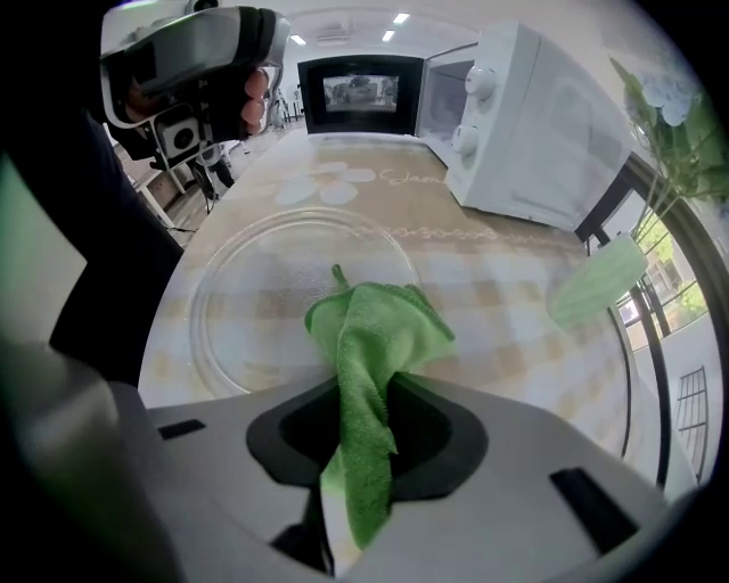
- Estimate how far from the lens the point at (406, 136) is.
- 42.6 cm
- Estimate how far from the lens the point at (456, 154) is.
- 19.9 cm
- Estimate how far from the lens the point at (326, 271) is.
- 17.0 cm
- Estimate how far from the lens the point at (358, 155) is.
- 34.3 cm
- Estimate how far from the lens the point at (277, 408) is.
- 5.9 cm
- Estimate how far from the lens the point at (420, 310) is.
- 10.9 cm
